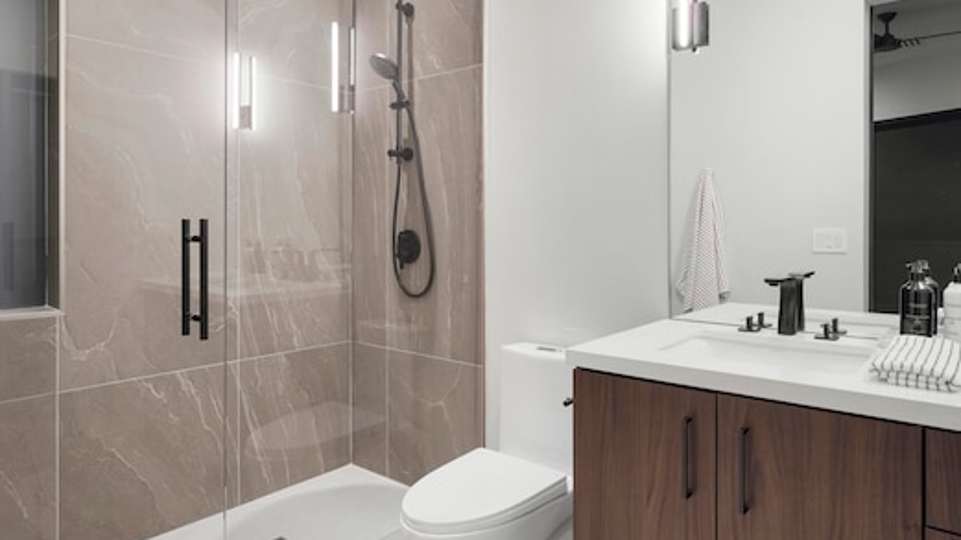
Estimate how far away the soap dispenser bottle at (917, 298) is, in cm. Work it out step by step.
Edge pixels: (922, 259), (919, 336)
Physical size: about 17.3 cm
Size in the image = sqrt((922 - 919)^2 + (336 - 259)^2) = 77 px
Focal length: about 630 px
Distance = focal length * physical size / size in the image = 630 * 17.3 / 77 = 141.5 cm
